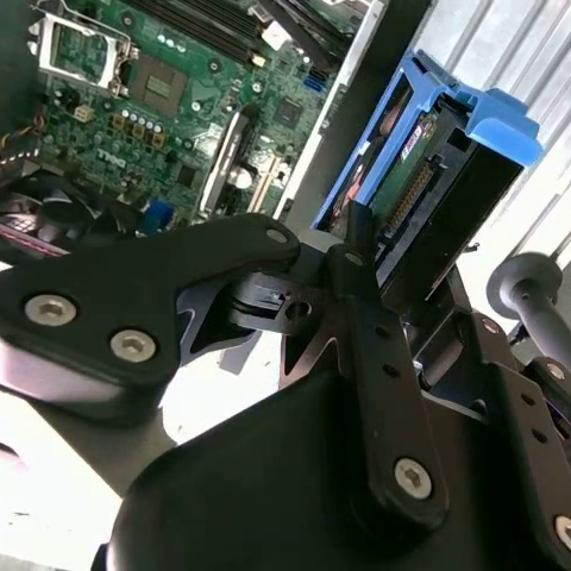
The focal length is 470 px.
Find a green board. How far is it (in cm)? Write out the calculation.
Position in the image: (114, 155)
Endpoints: (161, 198), (199, 42)
Size in pixels = sqrt((199 - 161)^2 + (198 - 42)^2) = 161 px
Actual size ≈ 14.9 cm
Depth = focal length * actual size / size in pixels = 470 * 14.9 / 161 = 43.5 cm
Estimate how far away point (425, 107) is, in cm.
14.5
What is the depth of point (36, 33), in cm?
36.7
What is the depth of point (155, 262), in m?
0.085
